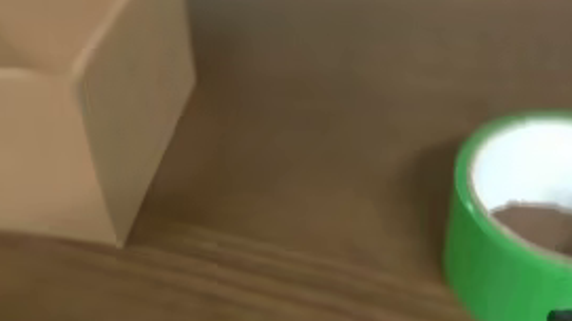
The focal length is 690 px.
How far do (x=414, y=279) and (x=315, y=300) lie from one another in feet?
0.143

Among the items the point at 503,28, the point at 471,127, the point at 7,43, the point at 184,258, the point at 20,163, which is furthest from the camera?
the point at 503,28

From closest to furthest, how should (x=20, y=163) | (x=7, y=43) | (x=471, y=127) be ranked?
(x=20, y=163) → (x=471, y=127) → (x=7, y=43)

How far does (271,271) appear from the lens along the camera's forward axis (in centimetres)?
31.2

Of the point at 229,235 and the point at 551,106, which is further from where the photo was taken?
the point at 551,106

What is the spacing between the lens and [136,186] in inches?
13.24

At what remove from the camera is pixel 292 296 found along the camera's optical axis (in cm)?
30.1

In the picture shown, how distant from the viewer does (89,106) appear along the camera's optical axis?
27.2 centimetres

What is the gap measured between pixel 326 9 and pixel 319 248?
21.4 centimetres

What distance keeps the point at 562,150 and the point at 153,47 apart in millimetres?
195

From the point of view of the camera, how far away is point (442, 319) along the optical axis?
292 millimetres

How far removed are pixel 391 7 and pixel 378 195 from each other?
18.0cm

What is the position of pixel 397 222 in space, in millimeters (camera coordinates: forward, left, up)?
(331, -51, -28)

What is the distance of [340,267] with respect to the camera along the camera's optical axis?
31.3 centimetres

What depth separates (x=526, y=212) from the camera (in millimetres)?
333

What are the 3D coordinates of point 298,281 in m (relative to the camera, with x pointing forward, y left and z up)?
(0.307, -0.005, -0.052)

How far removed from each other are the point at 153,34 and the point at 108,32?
0.056m

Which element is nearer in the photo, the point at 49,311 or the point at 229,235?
the point at 49,311

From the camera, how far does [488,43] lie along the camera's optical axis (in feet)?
1.435

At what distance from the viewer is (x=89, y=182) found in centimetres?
29.5

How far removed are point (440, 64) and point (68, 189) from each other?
23.5cm

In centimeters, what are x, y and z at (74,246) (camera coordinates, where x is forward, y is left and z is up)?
(32.5, 10.1, -4.1)

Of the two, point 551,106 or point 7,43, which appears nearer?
point 551,106
